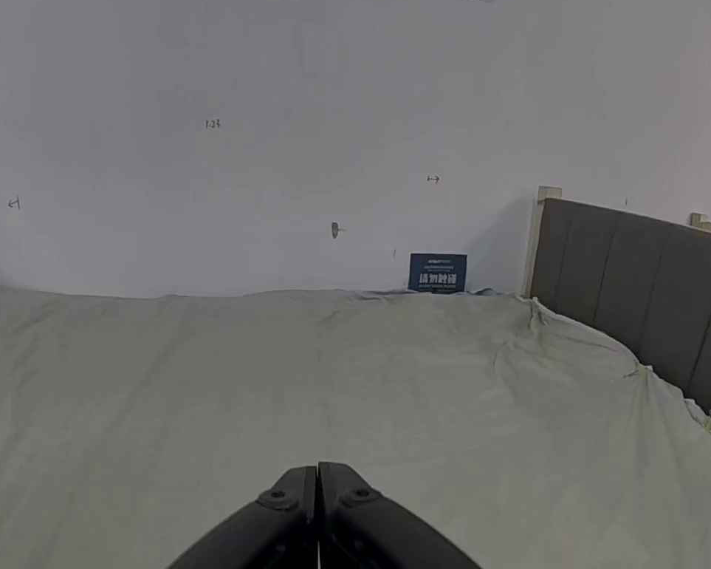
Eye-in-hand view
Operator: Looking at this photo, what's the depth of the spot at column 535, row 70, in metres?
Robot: 1.107 m
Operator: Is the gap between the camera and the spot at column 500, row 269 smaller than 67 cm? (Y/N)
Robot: N
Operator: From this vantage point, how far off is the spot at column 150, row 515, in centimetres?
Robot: 36.2 cm
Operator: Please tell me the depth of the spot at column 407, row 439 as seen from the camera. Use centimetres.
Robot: 53.3 cm
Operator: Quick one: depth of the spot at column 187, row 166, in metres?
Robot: 1.042 m
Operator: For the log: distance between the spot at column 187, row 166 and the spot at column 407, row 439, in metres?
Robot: 0.897 m
